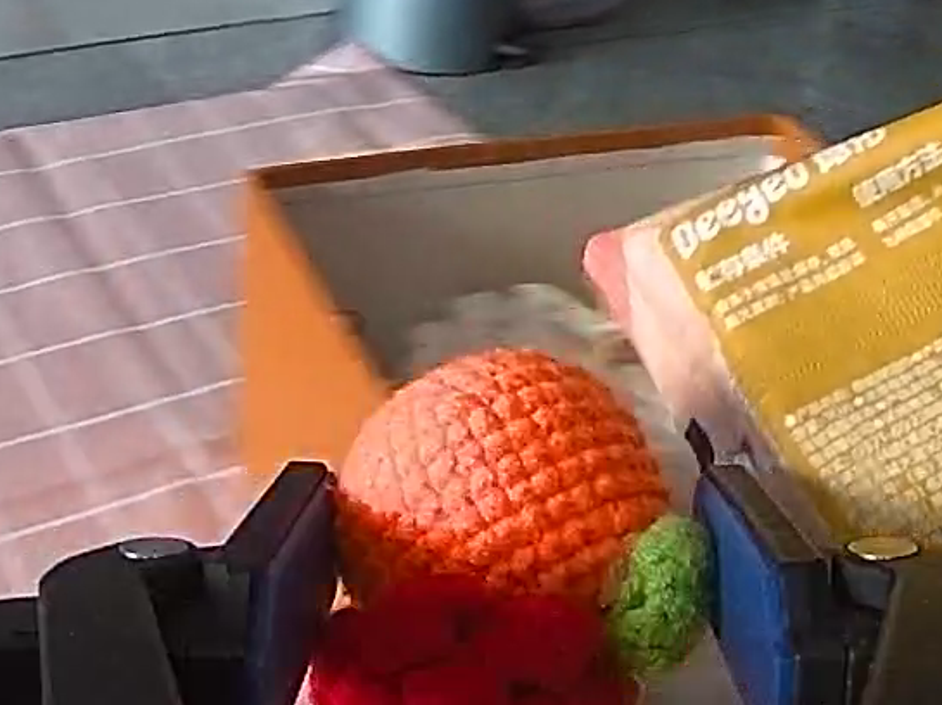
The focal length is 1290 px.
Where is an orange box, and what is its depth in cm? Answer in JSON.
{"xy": [355, 247], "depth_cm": 41.7}
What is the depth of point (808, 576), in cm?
10.3
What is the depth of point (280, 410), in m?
0.377
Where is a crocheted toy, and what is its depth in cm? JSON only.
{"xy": [519, 567], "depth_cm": 12.2}
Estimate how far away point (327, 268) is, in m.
0.417
